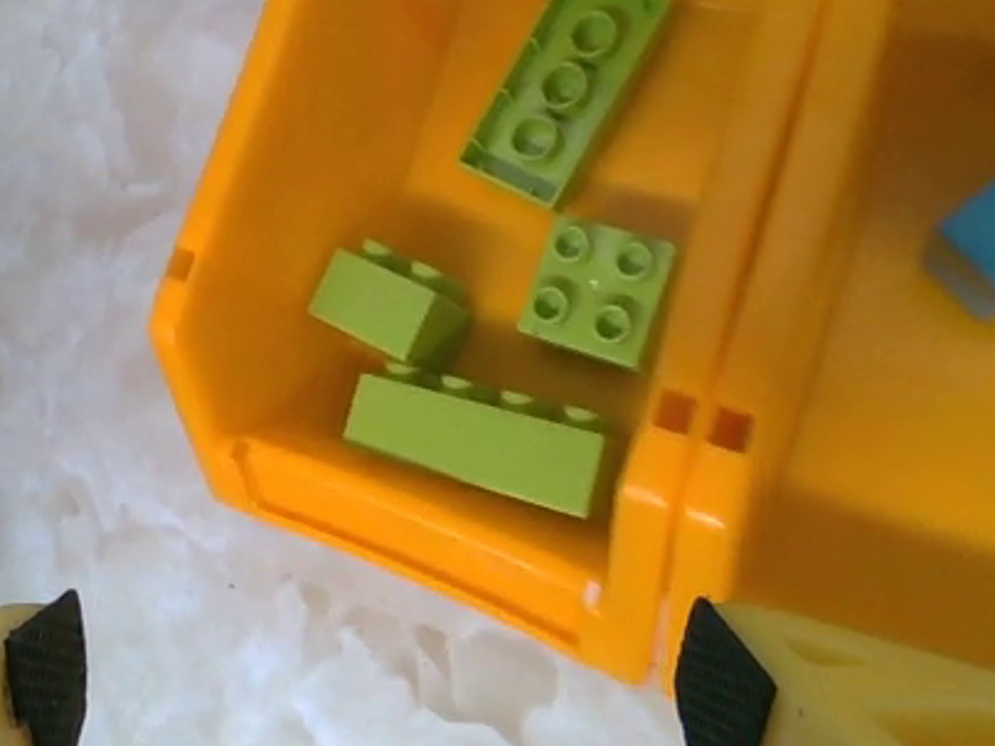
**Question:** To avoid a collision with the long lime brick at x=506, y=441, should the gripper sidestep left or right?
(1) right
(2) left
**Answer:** 2

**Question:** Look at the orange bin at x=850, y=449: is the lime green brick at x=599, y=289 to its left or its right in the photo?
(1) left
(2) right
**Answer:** 1

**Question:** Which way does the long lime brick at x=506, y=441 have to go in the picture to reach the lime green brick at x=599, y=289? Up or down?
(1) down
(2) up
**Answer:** 2

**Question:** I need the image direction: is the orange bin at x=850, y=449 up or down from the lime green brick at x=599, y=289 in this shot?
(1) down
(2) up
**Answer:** 1

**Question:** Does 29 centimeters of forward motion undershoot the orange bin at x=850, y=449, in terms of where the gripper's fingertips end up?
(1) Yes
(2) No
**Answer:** 2

